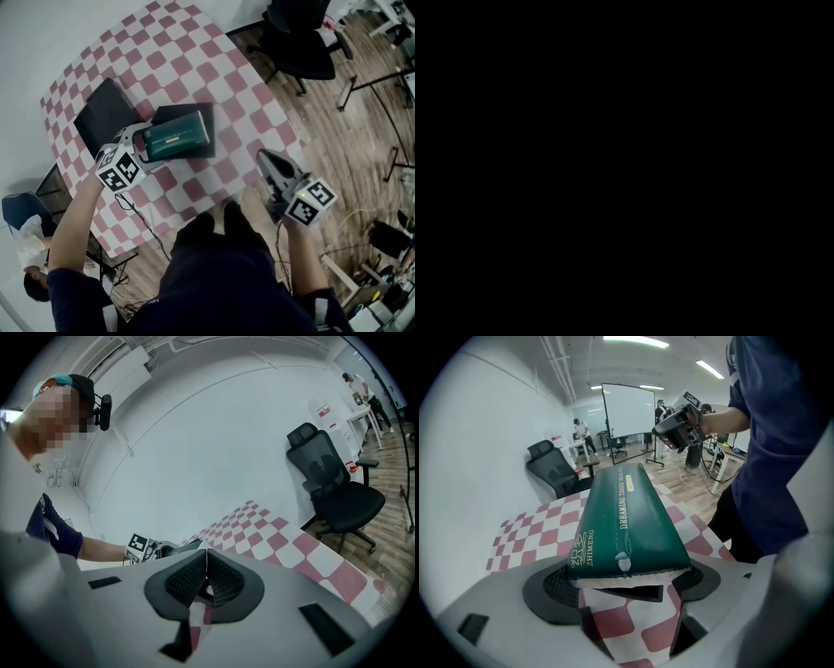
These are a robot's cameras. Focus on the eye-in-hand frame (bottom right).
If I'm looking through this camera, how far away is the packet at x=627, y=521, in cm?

10.1 centimetres

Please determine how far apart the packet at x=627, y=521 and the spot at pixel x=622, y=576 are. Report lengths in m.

0.052 metres

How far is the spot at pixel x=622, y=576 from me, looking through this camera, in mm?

70 millimetres

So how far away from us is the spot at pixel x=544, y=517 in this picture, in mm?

361 millimetres

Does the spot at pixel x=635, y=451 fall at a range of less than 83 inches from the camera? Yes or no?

no

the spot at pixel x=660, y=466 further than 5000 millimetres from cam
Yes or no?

no

